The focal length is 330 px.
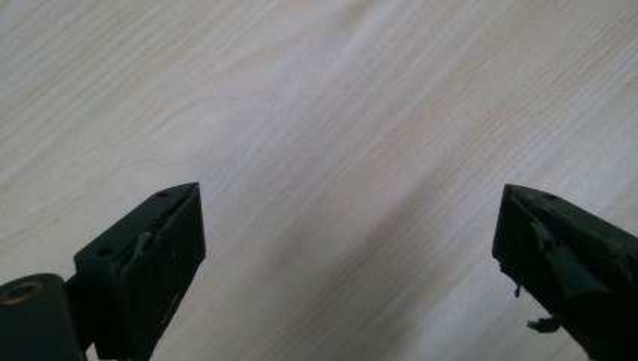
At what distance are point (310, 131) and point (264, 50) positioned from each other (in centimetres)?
4.7

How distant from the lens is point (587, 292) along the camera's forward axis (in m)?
0.063

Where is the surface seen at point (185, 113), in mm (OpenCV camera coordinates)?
(-62, -31, 152)

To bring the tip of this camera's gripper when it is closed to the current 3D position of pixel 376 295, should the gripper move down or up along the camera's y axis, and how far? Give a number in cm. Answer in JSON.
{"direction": "down", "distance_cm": 4.1}

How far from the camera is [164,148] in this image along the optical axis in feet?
0.494

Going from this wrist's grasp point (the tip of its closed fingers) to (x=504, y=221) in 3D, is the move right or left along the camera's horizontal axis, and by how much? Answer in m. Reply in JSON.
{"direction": "right", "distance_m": 0.039}

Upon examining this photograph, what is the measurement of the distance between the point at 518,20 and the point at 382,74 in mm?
66

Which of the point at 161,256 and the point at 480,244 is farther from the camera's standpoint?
the point at 480,244

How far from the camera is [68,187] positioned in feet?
0.495

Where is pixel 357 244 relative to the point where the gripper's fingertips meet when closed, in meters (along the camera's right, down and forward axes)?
(0.006, 0.020, 0.025)

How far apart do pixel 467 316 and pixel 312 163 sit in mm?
89

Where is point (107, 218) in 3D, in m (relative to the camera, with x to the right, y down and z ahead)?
(-0.095, 0.018, 0.147)

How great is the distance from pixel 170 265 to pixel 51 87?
0.145 m

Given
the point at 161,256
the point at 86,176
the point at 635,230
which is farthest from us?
the point at 86,176

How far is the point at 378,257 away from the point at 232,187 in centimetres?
7.0

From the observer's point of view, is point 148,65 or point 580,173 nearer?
point 580,173

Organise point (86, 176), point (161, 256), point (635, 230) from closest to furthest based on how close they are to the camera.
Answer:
point (161, 256) < point (635, 230) < point (86, 176)

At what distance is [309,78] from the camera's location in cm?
15.1

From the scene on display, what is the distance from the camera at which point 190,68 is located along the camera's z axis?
0.156m

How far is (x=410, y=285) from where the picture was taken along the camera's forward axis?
0.133 meters

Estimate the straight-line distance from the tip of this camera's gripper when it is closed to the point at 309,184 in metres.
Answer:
0.034

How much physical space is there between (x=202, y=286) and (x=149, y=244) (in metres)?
0.080

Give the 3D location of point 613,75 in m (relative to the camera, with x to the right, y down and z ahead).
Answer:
(0.128, -0.045, 0.140)

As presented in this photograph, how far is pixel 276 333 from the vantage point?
134 millimetres

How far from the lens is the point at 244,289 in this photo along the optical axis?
138 mm

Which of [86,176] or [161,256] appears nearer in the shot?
[161,256]

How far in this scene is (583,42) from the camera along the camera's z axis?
0.143m
